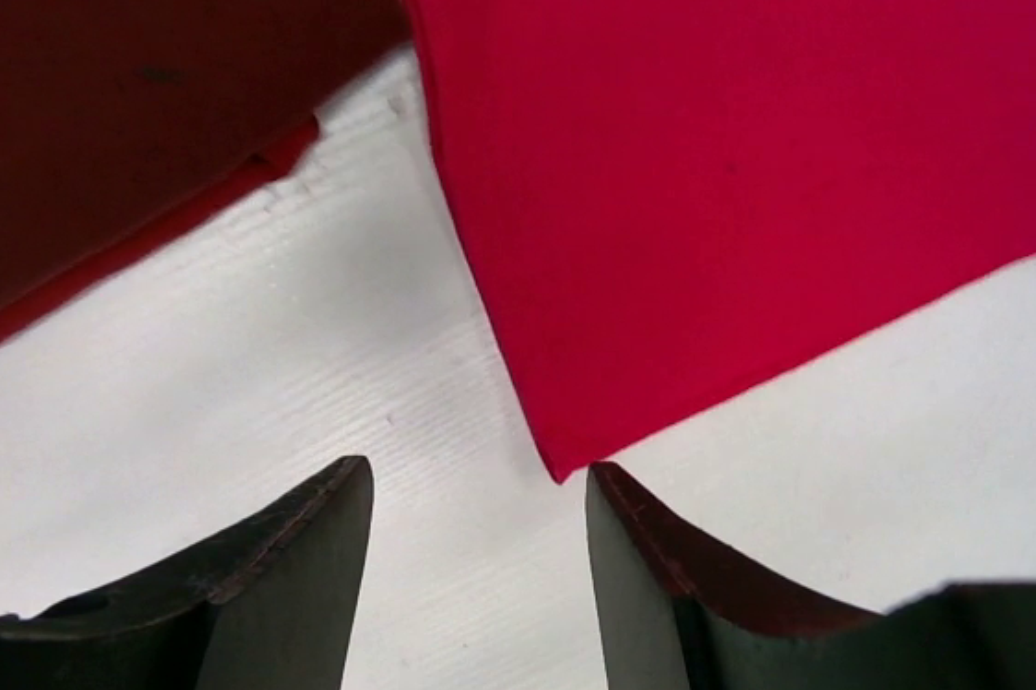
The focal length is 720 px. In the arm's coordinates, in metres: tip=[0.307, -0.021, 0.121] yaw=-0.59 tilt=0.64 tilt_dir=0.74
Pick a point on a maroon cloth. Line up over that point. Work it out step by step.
Maroon cloth: pixel (117, 85)
Going straight down, the gripper lands at: (439, 364)
Error right in the picture ≈ -0.076 m
Error up in the picture ≈ 0.081 m
Picture right, in the arm's axes = (cos(yaw), sin(yaw)) = (cos(-0.59), sin(-0.59)) = (0.831, -0.556)
Picture up, in the arm's axes = (-sin(yaw), cos(yaw)) = (0.556, 0.831)
Move = error right × picture right + error up × picture up = -0.076 × (0.831, -0.556) + 0.081 × (0.556, 0.831) = (-0.018, 0.110) m
New position = tip + move = (0.307, -0.021) + (-0.018, 0.110) = (0.289, 0.089) m
Length of the move = √((-0.018)² + 0.110²) = 0.111 m
Lined up before the move (within 0.02 m)? 0.111 ≥ 0.02, so no
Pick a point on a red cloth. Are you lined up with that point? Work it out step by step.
Red cloth: pixel (723, 152)
Going straight down, the gripper lands at: (439, 364)
Error right in the picture ≈ 0.095 m
Error up in the picture ≈ 0.071 m
Picture right, in the arm's axes = (cos(yaw), sin(yaw)) = (cos(-0.59), sin(-0.59)) = (0.831, -0.556)
Picture up, in the arm's axes = (-sin(yaw), cos(yaw)) = (0.556, 0.831)
Move = error right × picture right + error up × picture up = 0.095 × (0.831, -0.556) + 0.071 × (0.556, 0.831) = (0.118, 0.006) m
New position = tip + move = (0.307, -0.021) + (0.118, 0.006) = (0.425, -0.015) m
Length of the move = √(0.118² + 0.006²) = 0.118 m
Lined up (within 0.02 m)? 0.118 ≥ 0.02, so no
